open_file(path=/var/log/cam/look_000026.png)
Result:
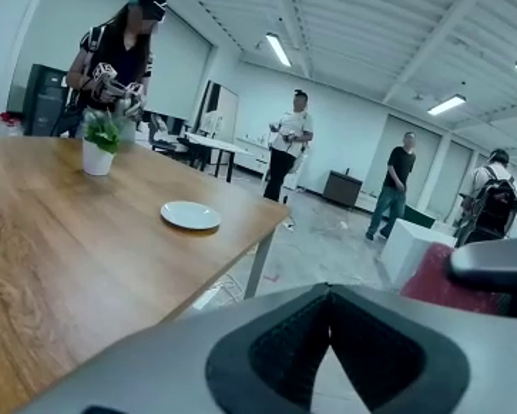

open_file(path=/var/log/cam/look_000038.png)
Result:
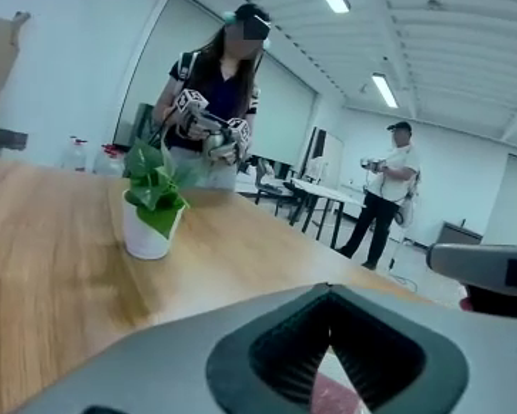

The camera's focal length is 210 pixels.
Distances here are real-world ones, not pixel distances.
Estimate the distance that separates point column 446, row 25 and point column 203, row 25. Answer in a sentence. A straight line from point column 446, row 25 to point column 203, row 25 would be 3.09 metres long.
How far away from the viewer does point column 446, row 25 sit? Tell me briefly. Point column 446, row 25 sits 1.15 metres from the camera.
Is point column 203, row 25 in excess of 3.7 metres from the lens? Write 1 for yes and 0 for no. 0
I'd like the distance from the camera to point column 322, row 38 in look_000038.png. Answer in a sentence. Point column 322, row 38 in look_000038.png has a depth from the camera of 2.61 metres.
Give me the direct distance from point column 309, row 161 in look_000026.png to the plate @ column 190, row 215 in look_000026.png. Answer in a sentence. The distance from point column 309, row 161 in look_000026.png to the plate @ column 190, row 215 in look_000026.png is 4.47 metres.
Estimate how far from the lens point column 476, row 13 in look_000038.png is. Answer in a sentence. Point column 476, row 13 in look_000038.png has a depth from the camera of 0.79 metres.
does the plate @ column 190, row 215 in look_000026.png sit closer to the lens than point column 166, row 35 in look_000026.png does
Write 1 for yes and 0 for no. 1
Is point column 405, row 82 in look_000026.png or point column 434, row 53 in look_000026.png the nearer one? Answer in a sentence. Comparing how far point column 405, row 82 in look_000026.png and point column 434, row 53 in look_000026.png are from the camera, the nearer is point column 434, row 53 in look_000026.png.
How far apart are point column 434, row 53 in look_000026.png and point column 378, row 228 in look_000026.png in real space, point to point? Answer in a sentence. The direct distance between point column 434, row 53 in look_000026.png and point column 378, row 228 in look_000026.png works out to 2.77 metres.
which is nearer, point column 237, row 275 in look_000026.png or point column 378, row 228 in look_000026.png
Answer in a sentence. For point column 237, row 275 in look_000026.png versus point column 378, row 228 in look_000026.png, closer to the camera is point column 237, row 275 in look_000026.png.
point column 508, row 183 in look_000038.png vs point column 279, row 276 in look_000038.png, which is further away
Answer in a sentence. Of point column 508, row 183 in look_000038.png and point column 279, row 276 in look_000038.png, the one farther from the camera is point column 508, row 183 in look_000038.png.
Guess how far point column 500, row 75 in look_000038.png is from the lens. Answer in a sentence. The distance between the lens and point column 500, row 75 in look_000038.png is 1.21 metres.
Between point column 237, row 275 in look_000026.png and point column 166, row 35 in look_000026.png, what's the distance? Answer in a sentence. The segment joining point column 237, row 275 in look_000026.png and point column 166, row 35 in look_000026.png has a length of 4.00 metres.
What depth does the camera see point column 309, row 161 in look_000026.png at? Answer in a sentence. Point column 309, row 161 in look_000026.png has a depth from the camera of 4.74 metres.
